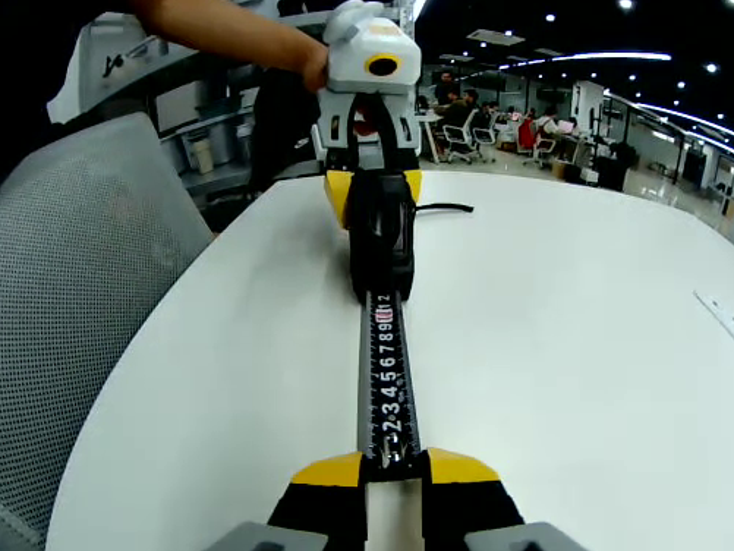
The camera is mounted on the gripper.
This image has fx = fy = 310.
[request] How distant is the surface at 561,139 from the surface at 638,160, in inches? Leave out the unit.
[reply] 69.9
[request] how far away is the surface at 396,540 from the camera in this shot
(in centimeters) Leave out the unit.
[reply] 8.8
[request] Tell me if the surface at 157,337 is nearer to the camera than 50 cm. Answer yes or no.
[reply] Yes.
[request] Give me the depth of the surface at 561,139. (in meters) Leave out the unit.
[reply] 3.877
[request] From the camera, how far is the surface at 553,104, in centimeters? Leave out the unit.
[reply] 449.7
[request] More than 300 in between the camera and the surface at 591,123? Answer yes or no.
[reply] No.
